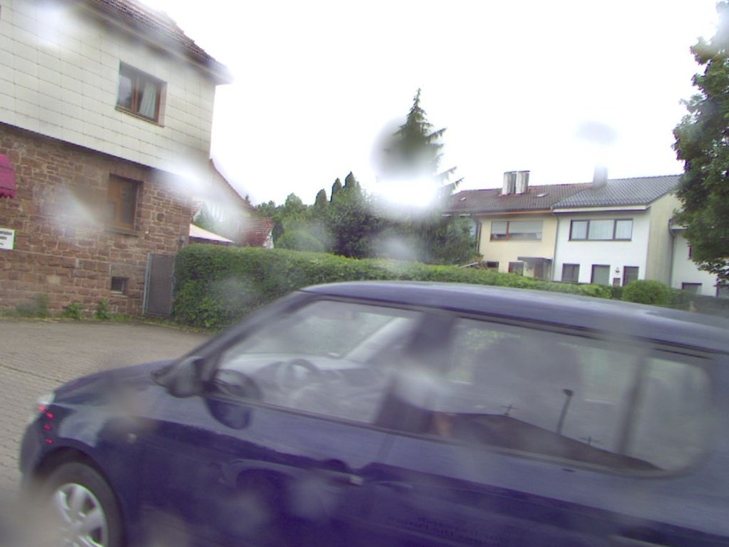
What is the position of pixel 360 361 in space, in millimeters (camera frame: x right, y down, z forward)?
(-19, 471, 3839)

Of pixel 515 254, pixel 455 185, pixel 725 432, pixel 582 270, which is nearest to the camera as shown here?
pixel 725 432

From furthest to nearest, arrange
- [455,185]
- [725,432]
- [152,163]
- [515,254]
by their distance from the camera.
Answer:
[515,254] → [455,185] → [152,163] → [725,432]

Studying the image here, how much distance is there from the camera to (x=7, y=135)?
14544mm

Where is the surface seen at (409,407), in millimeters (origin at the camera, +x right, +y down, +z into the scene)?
(237, 681, 3649)

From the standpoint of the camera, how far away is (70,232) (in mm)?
15991

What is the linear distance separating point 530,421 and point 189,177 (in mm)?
17224

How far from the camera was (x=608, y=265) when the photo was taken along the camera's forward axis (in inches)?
1655

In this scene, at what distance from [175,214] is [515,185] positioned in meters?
37.2

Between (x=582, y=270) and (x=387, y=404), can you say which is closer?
(x=387, y=404)

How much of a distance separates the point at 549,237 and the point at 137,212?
3240 cm

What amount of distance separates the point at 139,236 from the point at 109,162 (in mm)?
1941

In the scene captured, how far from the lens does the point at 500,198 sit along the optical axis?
168 feet

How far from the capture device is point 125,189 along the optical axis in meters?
17.8

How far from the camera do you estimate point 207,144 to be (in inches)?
764

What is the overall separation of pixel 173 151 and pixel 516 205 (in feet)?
107

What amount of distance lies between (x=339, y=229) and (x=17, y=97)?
33.1 feet

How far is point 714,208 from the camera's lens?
25550mm

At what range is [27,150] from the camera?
1496 cm

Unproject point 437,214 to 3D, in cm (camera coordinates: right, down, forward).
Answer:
(284, -217, 2730)

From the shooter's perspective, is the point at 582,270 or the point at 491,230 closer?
the point at 582,270

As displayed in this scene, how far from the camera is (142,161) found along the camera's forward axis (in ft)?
57.3

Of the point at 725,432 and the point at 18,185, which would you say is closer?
the point at 725,432
